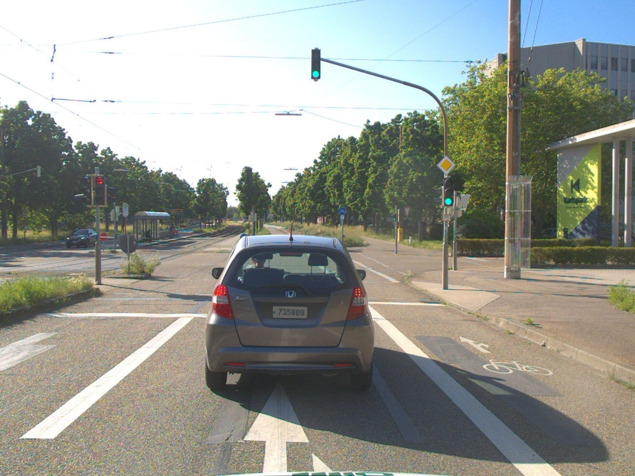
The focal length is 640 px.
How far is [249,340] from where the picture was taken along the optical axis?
590cm

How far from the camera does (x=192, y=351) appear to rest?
333 inches

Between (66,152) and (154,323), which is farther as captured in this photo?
(66,152)

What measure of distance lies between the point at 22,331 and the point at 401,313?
23.0 feet

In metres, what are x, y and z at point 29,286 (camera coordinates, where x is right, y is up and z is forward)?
(-5.65, -0.92, 12.53)

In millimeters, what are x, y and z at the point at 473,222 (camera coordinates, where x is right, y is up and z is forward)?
(12179, 1173, 50229)

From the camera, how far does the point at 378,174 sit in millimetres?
66042

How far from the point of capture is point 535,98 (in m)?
54.1

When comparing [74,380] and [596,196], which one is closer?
[74,380]

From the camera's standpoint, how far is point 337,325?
5.96m

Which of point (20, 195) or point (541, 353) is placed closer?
point (541, 353)

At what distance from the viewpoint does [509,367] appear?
7729 mm

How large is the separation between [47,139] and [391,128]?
36.5 metres

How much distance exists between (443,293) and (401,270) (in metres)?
9.83

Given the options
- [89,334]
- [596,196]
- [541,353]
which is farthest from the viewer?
[596,196]

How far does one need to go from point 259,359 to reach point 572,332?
601 cm

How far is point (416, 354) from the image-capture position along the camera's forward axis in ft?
28.3

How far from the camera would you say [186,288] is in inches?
700

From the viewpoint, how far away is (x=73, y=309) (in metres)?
13.0

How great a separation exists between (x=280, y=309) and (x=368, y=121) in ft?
245

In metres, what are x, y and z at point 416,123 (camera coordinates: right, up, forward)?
(8.36, 9.27, 54.27)

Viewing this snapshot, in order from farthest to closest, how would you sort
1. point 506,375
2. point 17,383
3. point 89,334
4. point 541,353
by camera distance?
point 89,334
point 541,353
point 506,375
point 17,383

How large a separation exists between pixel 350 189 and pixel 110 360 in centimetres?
6999
